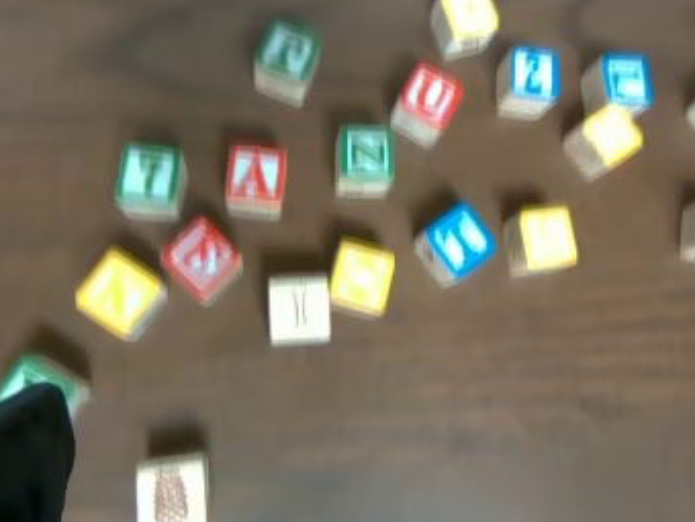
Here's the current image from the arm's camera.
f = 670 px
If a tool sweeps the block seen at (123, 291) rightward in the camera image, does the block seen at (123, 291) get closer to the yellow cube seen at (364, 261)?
yes
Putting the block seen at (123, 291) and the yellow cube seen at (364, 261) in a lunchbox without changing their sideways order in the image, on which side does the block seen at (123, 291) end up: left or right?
left
